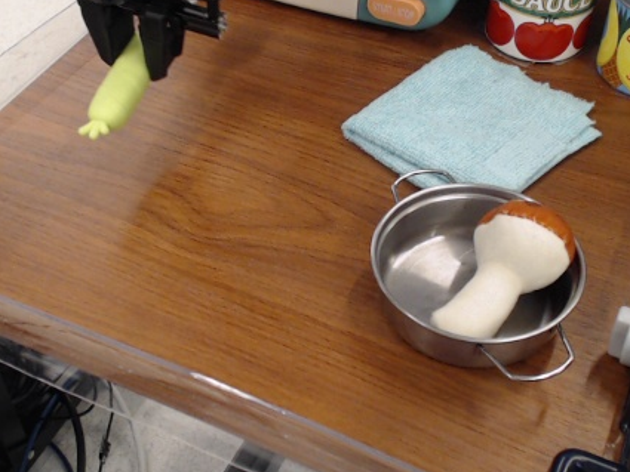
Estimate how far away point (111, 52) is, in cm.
50.2
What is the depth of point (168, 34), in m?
0.471
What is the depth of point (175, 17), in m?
0.471
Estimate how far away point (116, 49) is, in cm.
50.6
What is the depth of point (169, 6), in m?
0.465
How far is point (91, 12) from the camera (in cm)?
47.6
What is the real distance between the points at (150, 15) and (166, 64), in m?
0.034
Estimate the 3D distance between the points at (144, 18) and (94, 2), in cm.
2.9
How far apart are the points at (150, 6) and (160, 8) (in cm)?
0.9
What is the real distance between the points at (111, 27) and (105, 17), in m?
0.011
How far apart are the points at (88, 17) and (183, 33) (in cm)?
5.2
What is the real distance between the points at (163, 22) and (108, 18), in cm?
4.1
